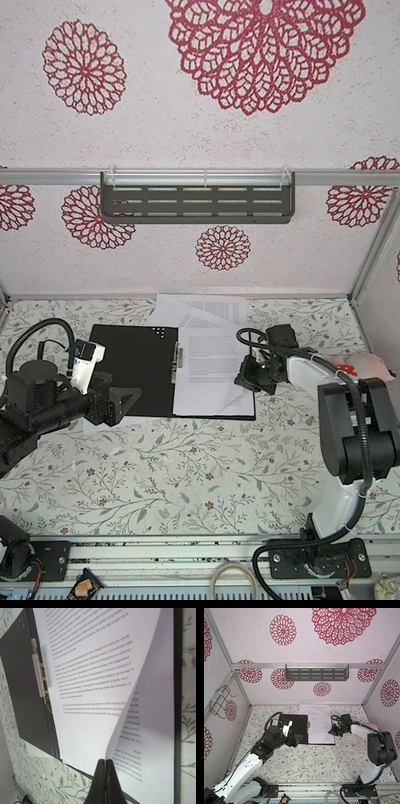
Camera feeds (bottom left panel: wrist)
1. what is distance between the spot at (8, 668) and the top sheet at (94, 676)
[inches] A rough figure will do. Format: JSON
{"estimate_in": 14}
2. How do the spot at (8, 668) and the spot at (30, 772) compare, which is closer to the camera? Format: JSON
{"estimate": "spot at (8, 668)"}
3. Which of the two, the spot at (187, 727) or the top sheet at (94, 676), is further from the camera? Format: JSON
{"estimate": "top sheet at (94, 676)"}
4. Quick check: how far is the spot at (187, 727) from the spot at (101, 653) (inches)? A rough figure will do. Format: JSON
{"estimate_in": 4}
